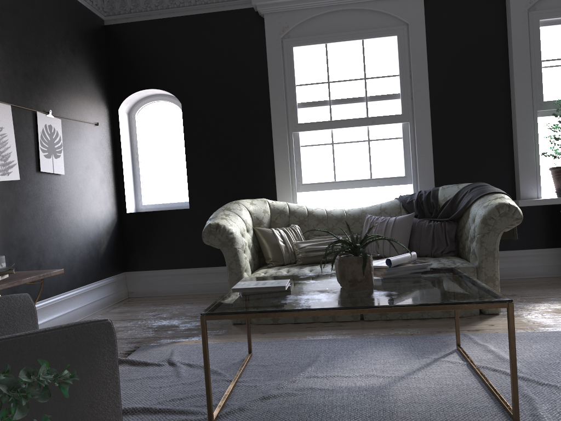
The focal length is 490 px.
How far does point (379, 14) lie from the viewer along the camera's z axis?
5643mm

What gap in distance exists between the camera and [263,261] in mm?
5088

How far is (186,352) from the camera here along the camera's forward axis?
3.64 metres

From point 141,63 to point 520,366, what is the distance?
5.33 m

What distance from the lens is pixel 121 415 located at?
1.31 metres

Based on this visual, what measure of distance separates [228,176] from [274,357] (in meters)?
3.10

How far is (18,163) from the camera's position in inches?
169

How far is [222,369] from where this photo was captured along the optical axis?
3.19 meters

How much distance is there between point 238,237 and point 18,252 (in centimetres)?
191

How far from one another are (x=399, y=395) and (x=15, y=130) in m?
3.83

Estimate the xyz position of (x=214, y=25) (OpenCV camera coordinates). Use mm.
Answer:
(-811, -2391, 5968)

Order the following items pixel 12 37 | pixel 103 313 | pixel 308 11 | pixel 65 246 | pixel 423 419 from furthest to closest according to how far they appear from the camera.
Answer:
pixel 308 11
pixel 103 313
pixel 65 246
pixel 12 37
pixel 423 419

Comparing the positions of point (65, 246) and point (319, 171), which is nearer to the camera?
point (65, 246)

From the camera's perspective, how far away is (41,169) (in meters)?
4.60

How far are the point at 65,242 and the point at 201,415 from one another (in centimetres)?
313

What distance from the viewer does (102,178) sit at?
582 cm

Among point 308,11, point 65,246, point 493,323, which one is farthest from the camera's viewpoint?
point 308,11

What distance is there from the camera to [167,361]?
134 inches

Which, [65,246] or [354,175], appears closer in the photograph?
[65,246]

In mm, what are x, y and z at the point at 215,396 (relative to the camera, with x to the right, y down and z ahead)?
(-367, 997, 2747)

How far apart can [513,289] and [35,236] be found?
476cm

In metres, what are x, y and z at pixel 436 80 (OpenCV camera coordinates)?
(1.82, -1.64, 5.69)

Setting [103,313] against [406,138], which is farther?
[406,138]
